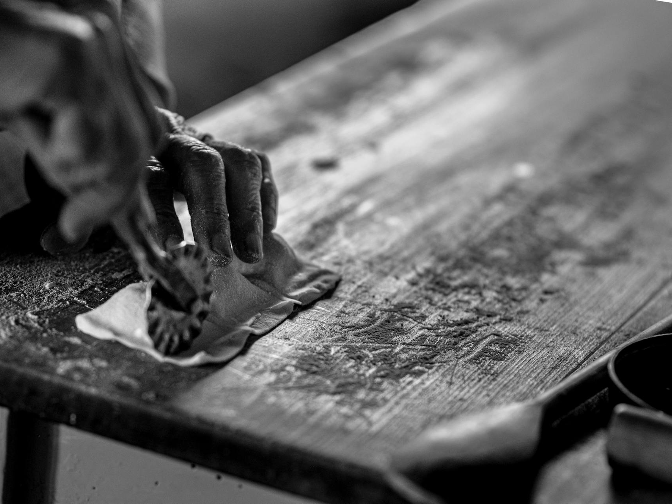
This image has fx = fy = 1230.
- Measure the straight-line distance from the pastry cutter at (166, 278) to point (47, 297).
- around 7.6 cm
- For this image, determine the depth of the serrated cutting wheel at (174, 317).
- around 50.0 cm
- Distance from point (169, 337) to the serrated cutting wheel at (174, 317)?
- around 0.9 cm
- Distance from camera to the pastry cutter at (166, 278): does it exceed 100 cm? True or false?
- false
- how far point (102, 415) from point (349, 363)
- around 10.5 cm
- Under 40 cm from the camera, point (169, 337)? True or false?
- false
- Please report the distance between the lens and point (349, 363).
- around 51.0 cm
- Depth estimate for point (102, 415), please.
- around 47.0 cm
